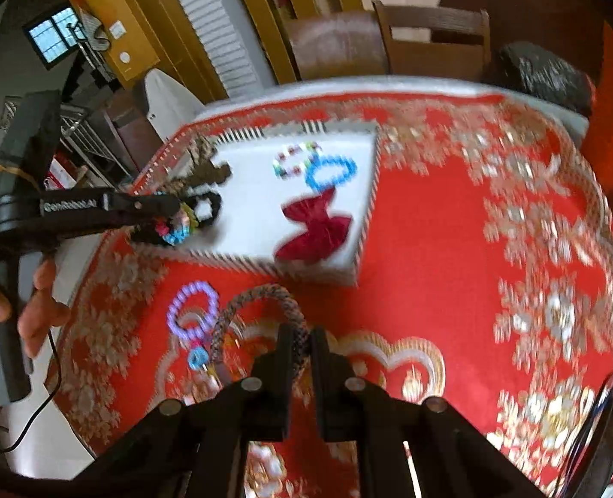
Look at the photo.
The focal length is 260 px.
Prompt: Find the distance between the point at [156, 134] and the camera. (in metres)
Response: 0.928 metres

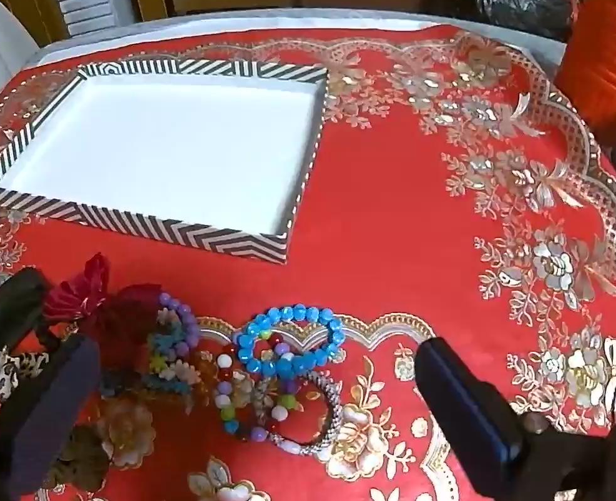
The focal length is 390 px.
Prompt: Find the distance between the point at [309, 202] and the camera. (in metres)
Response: 0.323 metres

